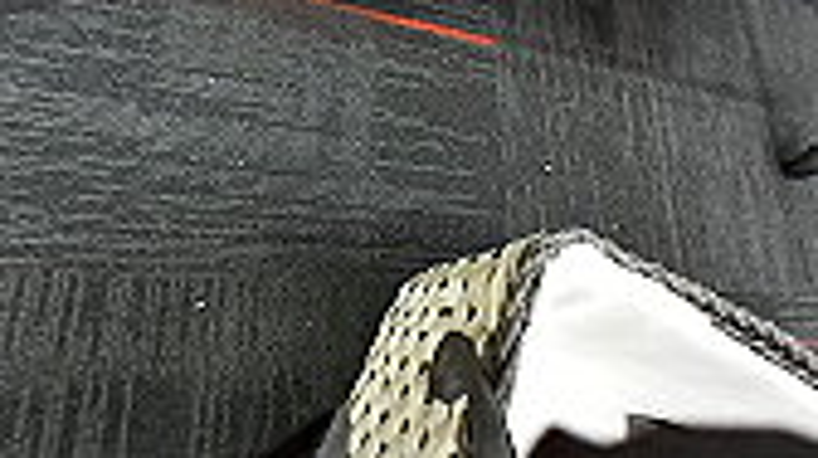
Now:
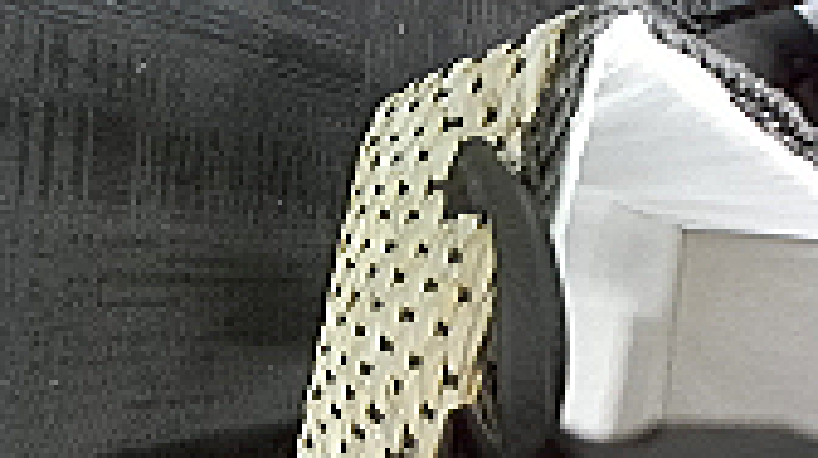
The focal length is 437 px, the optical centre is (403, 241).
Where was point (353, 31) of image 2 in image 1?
[489, 192]
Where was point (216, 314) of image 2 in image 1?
out of view
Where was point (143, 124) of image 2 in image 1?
[202, 387]
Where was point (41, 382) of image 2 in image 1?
out of view
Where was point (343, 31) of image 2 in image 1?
[477, 192]
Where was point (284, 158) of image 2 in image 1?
hidden
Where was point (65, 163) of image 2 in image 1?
out of view
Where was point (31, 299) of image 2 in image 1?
out of view
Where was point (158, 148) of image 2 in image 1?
[222, 421]
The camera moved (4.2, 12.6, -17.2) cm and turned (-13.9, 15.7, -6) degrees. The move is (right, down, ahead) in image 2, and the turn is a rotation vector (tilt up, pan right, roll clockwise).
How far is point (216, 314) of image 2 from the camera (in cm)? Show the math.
Same point in image 1: out of view, so can't triangulate
Estimated depth: about 47.2 cm
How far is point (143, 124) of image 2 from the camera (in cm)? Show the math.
Same point in image 1: (202, 387)
Lens distortion: small
Without the rotation = (202, 387) rotated by (13.9, -15.7, 6) degrees = (35, 261)
Disparity in y = 261 - 124 = 137 px
Pixels from centre = 261 - 241 = 20 px
Depth = (focal length * move down - pixels from centre * move ahead) / disparity = (437 * 12.6 - 20 * (-17.2)) / 137 = (5506.2 - (-344)) / 137 = 5850.2 / 137 = 42.7 cm
